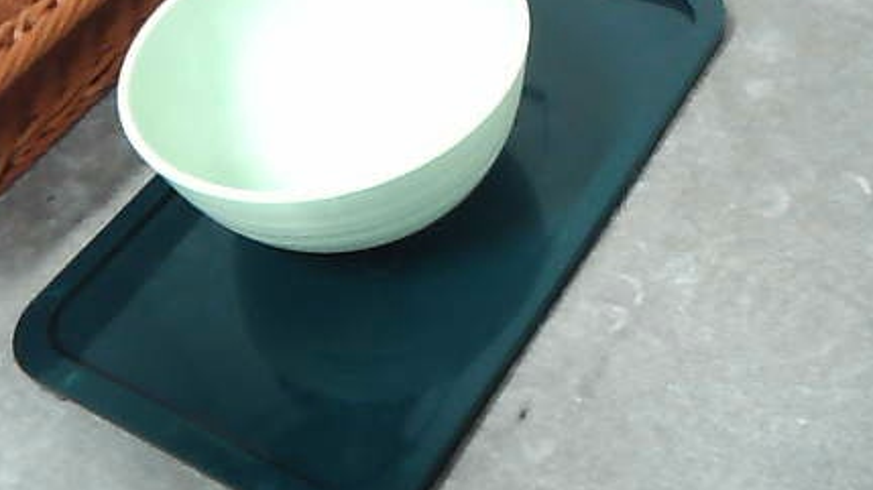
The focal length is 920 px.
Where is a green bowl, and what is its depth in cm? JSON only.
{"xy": [318, 90], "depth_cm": 34.8}
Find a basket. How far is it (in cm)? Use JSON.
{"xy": [51, 1], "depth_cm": 32.6}
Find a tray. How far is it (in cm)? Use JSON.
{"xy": [318, 381], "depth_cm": 29.8}
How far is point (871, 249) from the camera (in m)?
0.304
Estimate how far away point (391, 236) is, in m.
0.287
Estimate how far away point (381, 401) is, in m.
0.291
